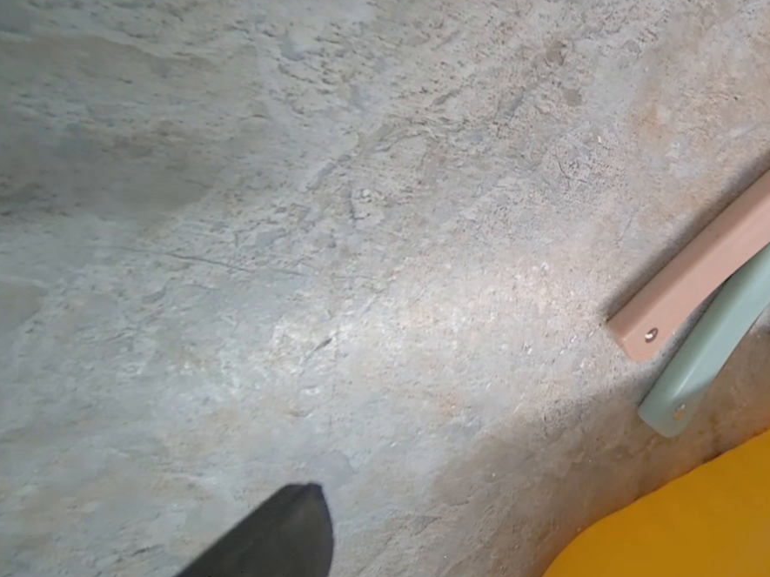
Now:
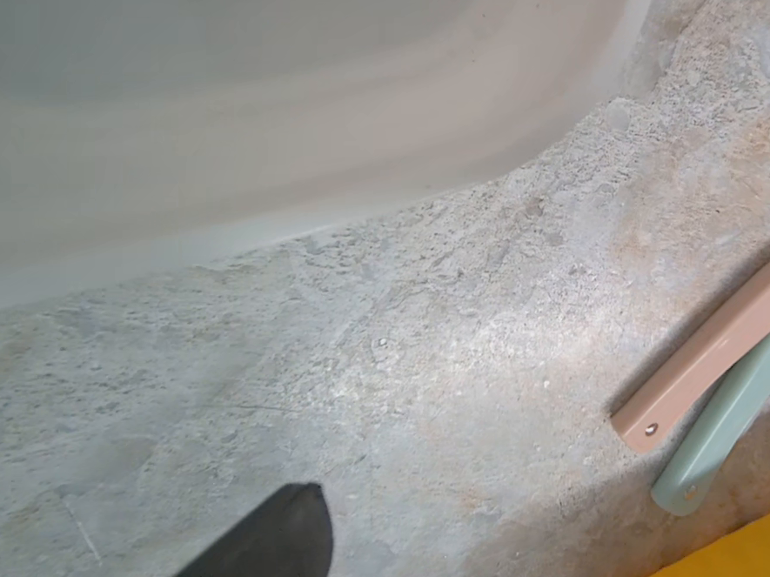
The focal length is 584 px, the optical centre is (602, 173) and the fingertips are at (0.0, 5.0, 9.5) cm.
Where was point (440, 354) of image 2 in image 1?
[432, 219]
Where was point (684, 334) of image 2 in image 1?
[688, 234]
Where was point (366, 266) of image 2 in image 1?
[355, 89]
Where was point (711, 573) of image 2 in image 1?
[685, 508]
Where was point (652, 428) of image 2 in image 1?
[651, 334]
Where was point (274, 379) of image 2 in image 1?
[222, 223]
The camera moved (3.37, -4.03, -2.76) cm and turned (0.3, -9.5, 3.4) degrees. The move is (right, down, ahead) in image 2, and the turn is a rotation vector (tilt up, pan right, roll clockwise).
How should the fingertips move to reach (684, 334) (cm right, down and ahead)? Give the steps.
In image 1: (688, 234)
Lens distortion: small
Corrected for the turn = (688, 234) rotated by (-0.3, 9.5, -3.4) degrees = (794, 231)
Shift in x = 794 - 684 = 110 px
Pixels from centre = 794 - 602 = 192 px
Depth = (focal length * move right - pixels from centre * move ahead) / shift = (584 * 3.37 - 192 * (-2.76)) / 110 = (1968.08 - (-529.92)) / 110 = 2498 / 110 = 22.7 cm
Right of the camera ~ 3.2 cm
Down from the camera ~ 5.8 cm
From the fingertips = (right, down, depth) - fingertips = (3.2, 5.8, 22.7) - (0.0, 5.0, 9.5) = (3.2, 0.8, 13.2) cm
Between the fingers? no
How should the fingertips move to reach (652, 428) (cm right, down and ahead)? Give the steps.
In image 1: (651, 334)
Lens distortion: small
Corrected for the turn = (651, 334) rotated by (-0.3, 9.5, -3.4) degrees = (761, 336)
Shift in x = 761 - 652 = 109 px
Pixels from centre = 761 - 602 = 159 px
Depth = (focal length * move right - pixels from centre * move ahead) / shift = (584 * 3.37 - 159 * (-2.76)) / 109 = (1968.08 - (-438.84)) / 109 = 2406.92 / 109 = 22.1 cm
Right of the camera ~ 1.9 cm
Down from the camera ~ 9.0 cm
From the fingertips = (right, down, depth) - fingertips = (1.9, 9.0, 22.1) - (0.0, 5.0, 9.5) = (1.9, 4.0, 12.6) cm
Between the fingers? no
